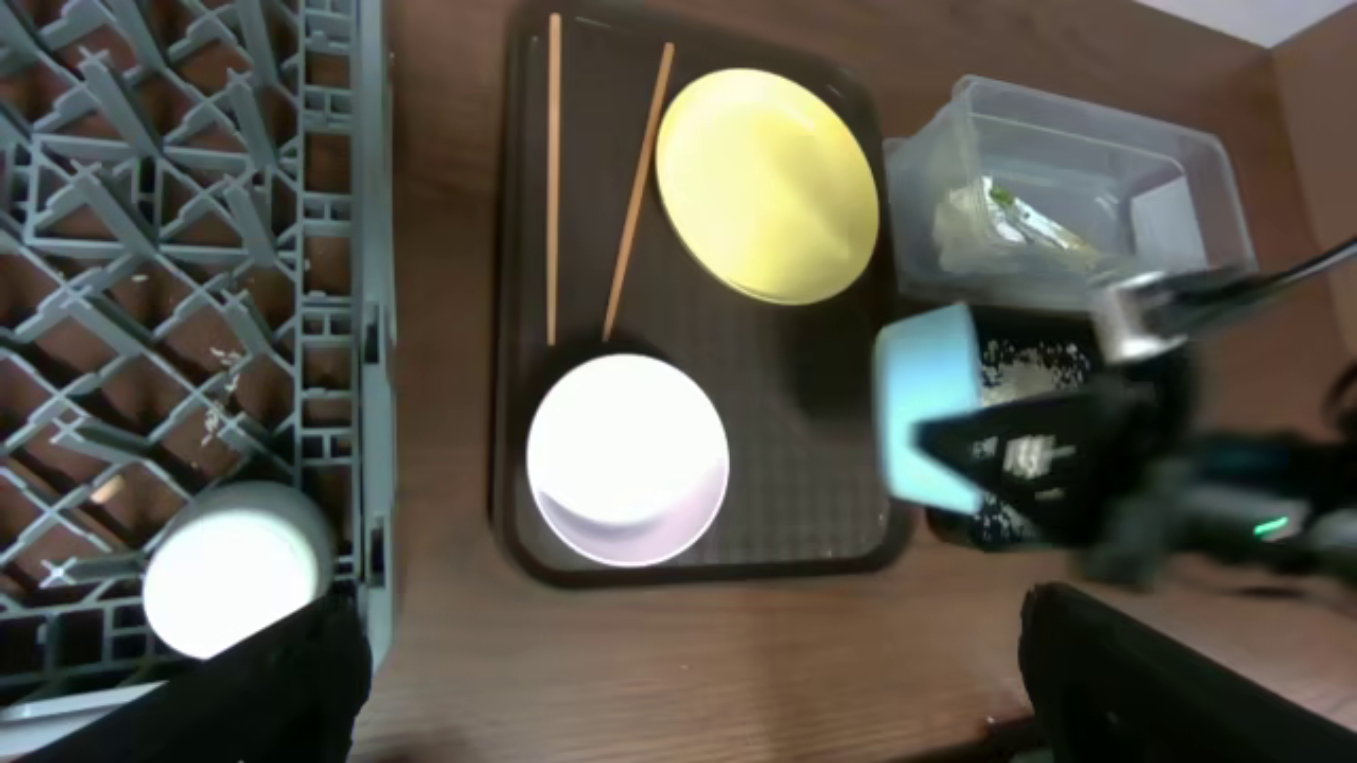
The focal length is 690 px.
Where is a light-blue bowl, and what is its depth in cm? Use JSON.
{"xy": [925, 357], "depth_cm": 35.4}
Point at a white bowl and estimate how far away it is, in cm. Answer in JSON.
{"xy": [628, 454], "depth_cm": 43.1}
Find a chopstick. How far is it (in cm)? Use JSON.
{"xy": [666, 60], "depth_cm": 50.8}
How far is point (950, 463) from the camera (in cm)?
33.8
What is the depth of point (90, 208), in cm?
34.6
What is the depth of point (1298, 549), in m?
0.269
